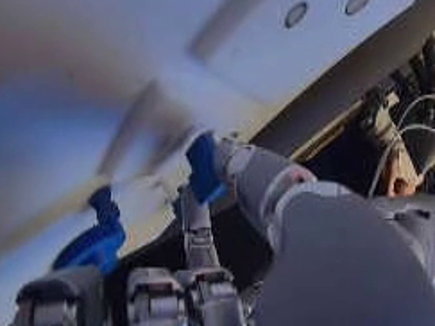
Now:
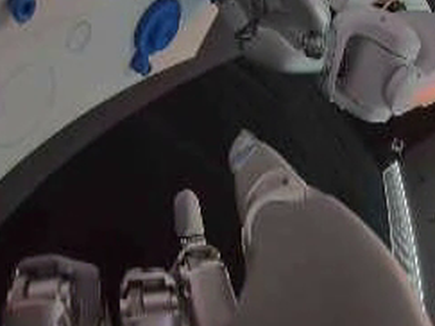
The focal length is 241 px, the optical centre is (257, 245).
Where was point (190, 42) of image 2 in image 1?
[149, 233]
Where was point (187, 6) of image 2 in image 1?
[138, 216]
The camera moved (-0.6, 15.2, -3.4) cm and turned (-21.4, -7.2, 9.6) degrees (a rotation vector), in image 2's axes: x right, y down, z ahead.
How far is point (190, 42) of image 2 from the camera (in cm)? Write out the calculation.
Same point in image 1: (149, 233)
Lens distortion: too large to triangulate
Depth ≈ 31.3 cm
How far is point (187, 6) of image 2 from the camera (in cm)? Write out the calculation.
Same point in image 1: (138, 216)
Lens distortion: too large to triangulate
Depth ≈ 23.1 cm
